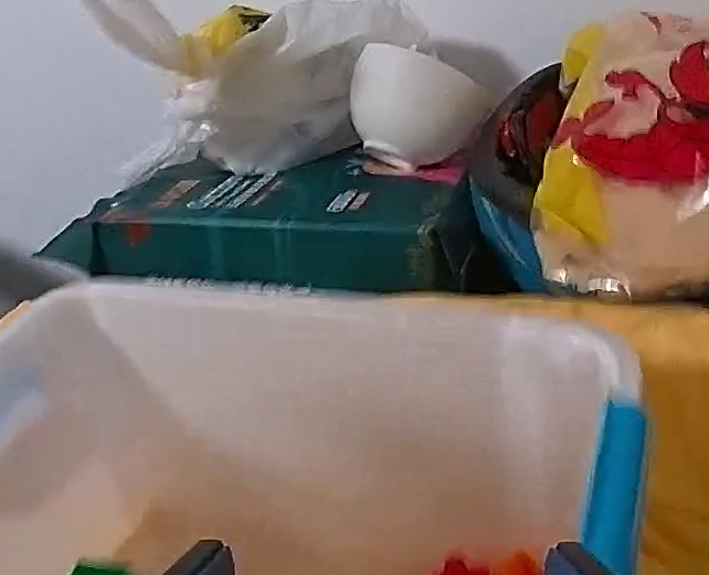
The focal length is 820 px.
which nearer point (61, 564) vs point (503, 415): point (503, 415)
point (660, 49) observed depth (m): 0.413
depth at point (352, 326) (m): 0.334
